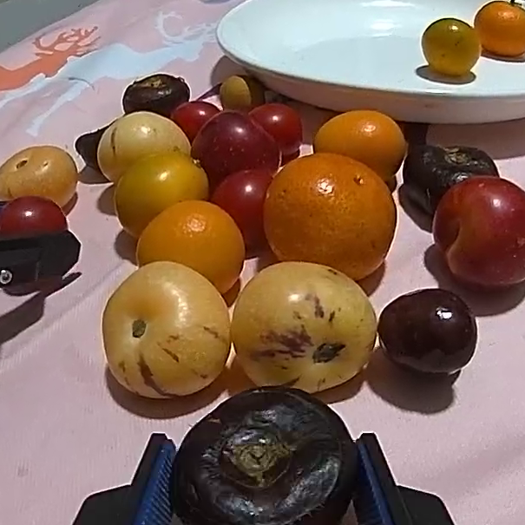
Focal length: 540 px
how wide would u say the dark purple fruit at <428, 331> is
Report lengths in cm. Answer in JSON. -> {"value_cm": 2.8}
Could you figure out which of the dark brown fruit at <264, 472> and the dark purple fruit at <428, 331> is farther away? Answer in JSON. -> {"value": "dark purple fruit"}
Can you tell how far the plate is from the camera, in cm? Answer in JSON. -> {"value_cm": 35.4}
